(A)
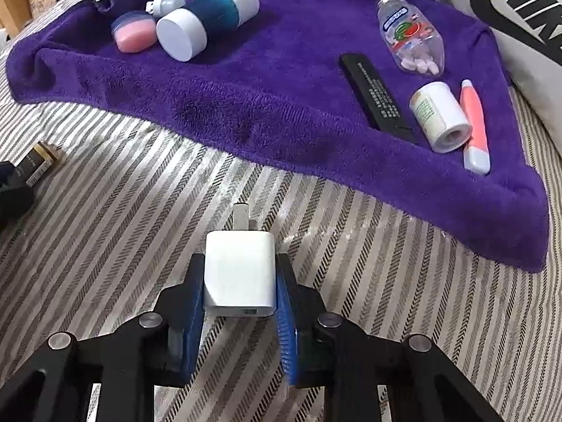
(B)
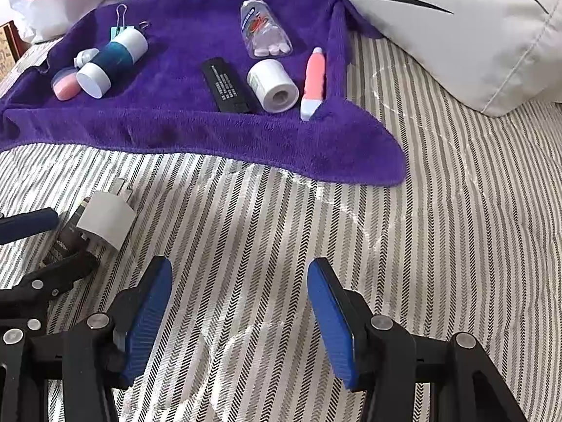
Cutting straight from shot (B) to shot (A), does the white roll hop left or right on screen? Right.
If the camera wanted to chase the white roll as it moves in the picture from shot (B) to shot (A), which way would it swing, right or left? Right.
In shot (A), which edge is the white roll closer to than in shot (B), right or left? Right.
